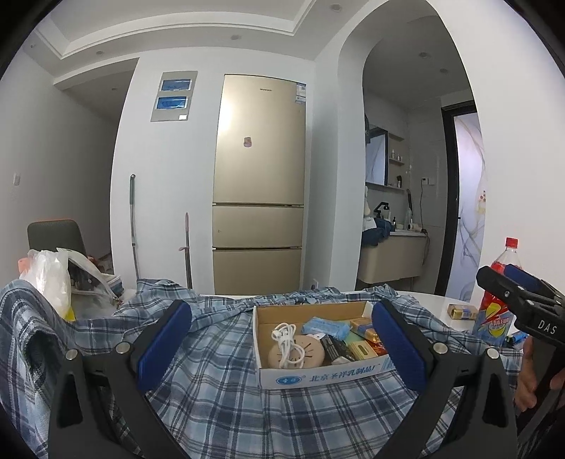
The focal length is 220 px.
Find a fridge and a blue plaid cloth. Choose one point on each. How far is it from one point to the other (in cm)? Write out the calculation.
Fridge: at (257, 208), depth ~ 120.1 cm
Blue plaid cloth: at (208, 399), depth ~ 19.8 cm
Gap across the image ~ 36.5 cm
Depth gap = 120.1 - 19.8 = 100.3 cm
Distance = sqrt(gap across the image**2 + depth gap**2) = sqrt(36.5**2 + 100.3**2) = 106.7 cm
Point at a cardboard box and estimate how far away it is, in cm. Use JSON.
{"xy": [267, 317], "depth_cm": 40.1}
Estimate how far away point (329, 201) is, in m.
1.494
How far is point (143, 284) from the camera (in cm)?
42.9
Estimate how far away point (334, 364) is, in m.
0.246
